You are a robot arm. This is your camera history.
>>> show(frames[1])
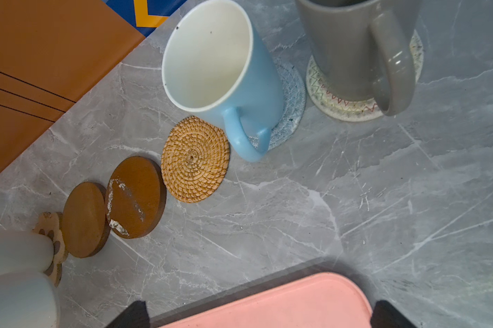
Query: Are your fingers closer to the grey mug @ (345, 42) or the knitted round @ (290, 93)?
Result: grey mug
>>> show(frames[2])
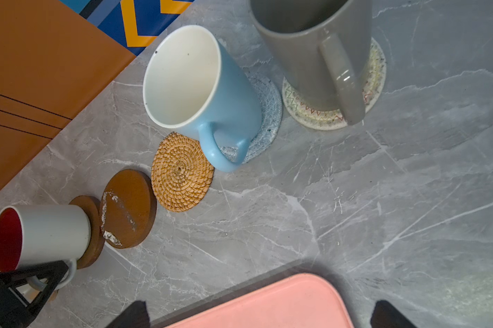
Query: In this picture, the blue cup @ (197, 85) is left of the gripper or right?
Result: left
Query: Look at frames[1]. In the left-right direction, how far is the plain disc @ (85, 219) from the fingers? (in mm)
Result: left 270
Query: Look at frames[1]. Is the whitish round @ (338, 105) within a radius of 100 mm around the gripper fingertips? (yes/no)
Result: no
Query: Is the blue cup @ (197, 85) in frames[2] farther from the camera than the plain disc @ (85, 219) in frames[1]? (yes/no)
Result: no
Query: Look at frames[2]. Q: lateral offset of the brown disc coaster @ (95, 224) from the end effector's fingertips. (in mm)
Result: left 258
